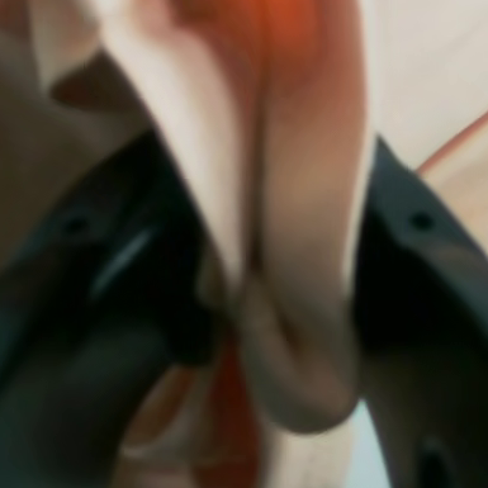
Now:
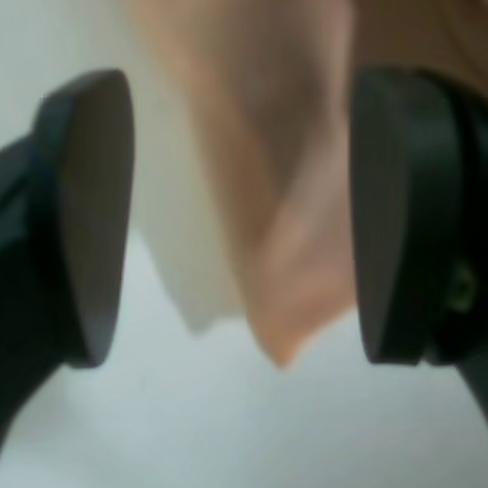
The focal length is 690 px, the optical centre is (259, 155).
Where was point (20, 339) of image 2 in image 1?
on the gripper
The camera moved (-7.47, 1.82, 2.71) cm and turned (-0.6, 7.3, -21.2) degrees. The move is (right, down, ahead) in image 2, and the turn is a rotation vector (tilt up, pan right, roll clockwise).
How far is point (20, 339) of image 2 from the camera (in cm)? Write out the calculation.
Same point in image 1: it moves with the camera, so can't triangulate
Estimated depth ≈ 8.8 cm
